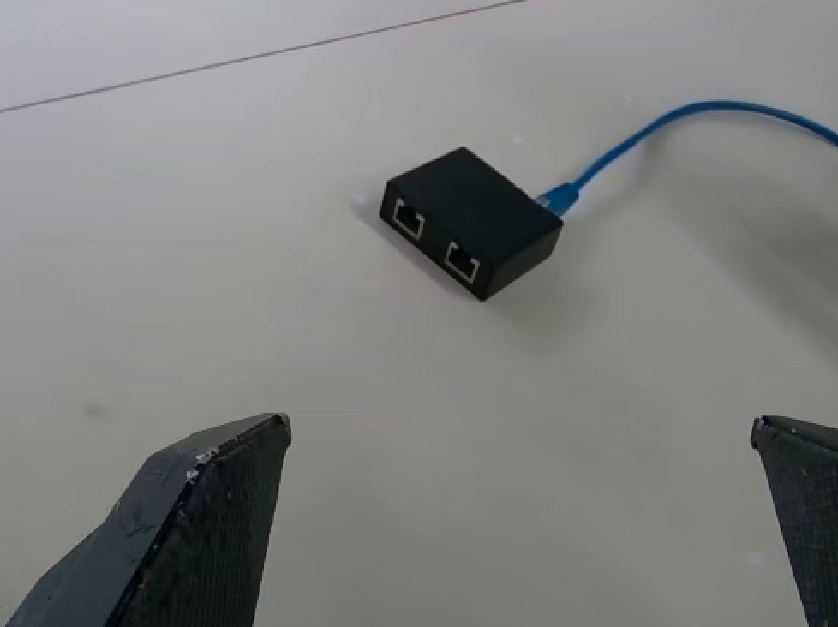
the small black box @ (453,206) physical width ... 5.4 centimetres
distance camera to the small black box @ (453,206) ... 23.0 centimetres
